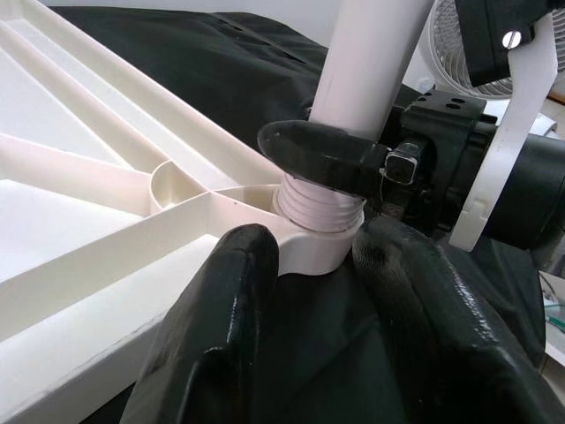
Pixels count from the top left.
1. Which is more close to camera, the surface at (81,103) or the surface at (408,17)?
the surface at (408,17)
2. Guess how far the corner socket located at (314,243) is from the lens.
19.4 centimetres
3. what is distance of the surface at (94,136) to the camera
24.6 centimetres
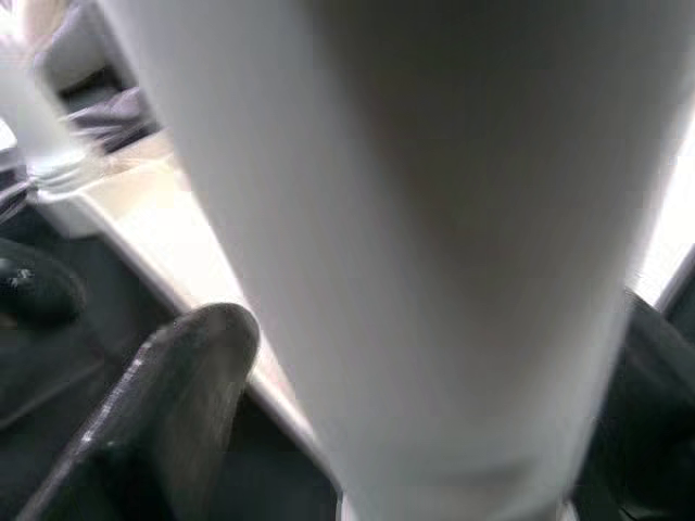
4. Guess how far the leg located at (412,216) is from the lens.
4.4 centimetres
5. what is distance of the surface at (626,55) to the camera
3.8 centimetres
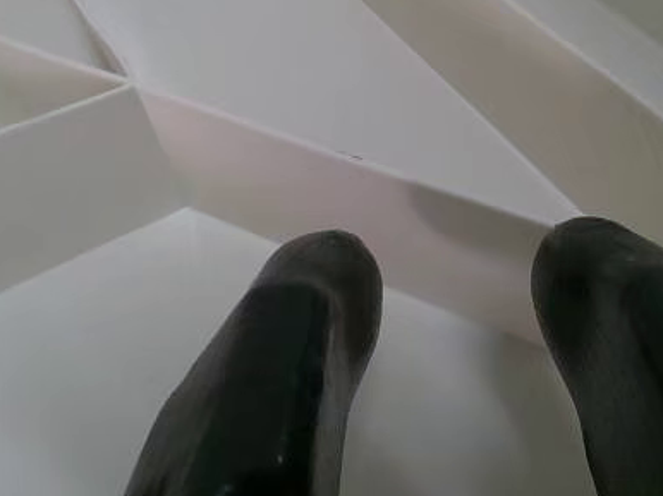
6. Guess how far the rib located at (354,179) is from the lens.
11.6 centimetres
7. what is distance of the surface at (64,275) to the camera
13.6 centimetres
